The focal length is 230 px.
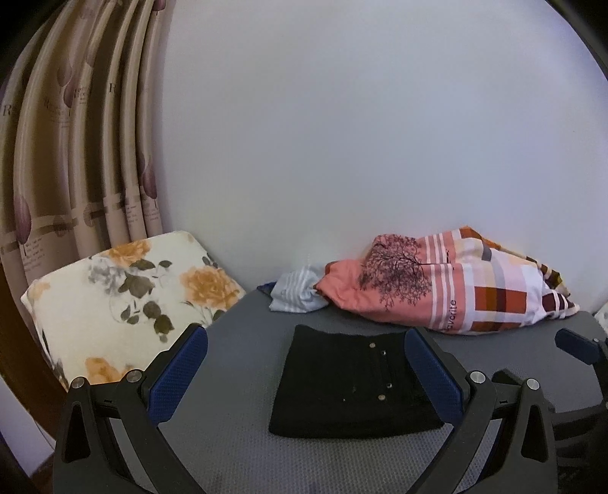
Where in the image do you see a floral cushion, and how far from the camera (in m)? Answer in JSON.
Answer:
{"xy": [118, 296], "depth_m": 0.403}

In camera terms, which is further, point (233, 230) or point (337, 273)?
point (233, 230)

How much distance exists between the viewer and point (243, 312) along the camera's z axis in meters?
0.575

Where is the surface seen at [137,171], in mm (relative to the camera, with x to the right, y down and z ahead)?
(-631, -322, 674)

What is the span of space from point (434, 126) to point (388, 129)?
123 millimetres

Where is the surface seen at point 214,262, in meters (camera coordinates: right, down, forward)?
(-0.292, 0.020, 0.721)

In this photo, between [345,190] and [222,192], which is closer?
[345,190]

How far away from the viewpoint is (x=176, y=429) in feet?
0.820

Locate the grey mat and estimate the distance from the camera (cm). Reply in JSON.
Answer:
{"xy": [236, 448], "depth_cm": 23.6}

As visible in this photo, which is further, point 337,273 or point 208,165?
point 208,165

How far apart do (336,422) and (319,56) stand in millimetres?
817

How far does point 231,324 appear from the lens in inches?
20.72

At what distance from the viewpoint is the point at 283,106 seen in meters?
0.563

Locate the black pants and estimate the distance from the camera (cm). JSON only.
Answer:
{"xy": [353, 384], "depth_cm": 32.3}

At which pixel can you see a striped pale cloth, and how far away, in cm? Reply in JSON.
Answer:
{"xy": [298, 291], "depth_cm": 56.6}

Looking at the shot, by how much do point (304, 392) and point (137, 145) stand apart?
95.4 centimetres

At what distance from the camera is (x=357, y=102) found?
498mm

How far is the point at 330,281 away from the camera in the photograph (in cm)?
54.7

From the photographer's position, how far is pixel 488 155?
42.2 centimetres

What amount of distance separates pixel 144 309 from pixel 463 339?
2.356ft

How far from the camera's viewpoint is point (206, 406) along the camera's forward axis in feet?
0.999
